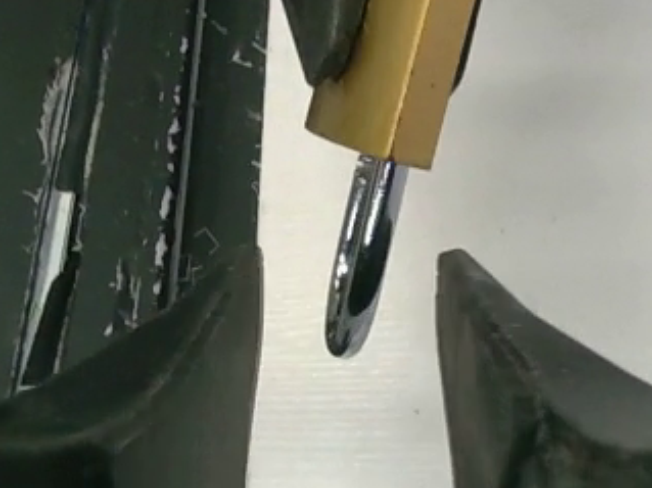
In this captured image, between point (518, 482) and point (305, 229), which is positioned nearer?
point (518, 482)

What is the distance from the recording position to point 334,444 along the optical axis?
0.327m

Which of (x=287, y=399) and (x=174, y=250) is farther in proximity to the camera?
(x=174, y=250)

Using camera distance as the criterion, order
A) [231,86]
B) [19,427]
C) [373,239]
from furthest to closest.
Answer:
[231,86]
[373,239]
[19,427]

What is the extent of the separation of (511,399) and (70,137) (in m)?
0.363

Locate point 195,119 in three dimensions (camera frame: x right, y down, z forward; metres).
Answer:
(-0.066, -0.064, 0.407)

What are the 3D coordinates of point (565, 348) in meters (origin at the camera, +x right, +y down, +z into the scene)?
(0.029, 0.012, 0.097)

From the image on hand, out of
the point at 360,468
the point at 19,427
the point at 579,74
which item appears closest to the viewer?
the point at 19,427

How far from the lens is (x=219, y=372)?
0.338 feet

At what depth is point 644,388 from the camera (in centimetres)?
8.5

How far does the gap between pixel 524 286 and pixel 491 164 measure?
0.060 m

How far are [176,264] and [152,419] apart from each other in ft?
1.001

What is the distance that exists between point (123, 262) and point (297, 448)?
11.9 cm

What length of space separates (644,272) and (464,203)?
0.265 feet

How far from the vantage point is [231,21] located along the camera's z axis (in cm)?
42.5

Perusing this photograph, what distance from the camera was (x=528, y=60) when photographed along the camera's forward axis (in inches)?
14.89

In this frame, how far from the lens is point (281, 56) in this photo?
405 millimetres

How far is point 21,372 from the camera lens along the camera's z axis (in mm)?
359

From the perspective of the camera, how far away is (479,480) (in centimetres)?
9.9

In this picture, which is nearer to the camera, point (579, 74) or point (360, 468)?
point (360, 468)

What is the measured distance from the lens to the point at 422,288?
34.4 centimetres

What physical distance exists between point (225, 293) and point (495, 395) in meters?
0.046

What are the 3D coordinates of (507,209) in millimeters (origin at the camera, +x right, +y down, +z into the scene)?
(80, -16, 351)
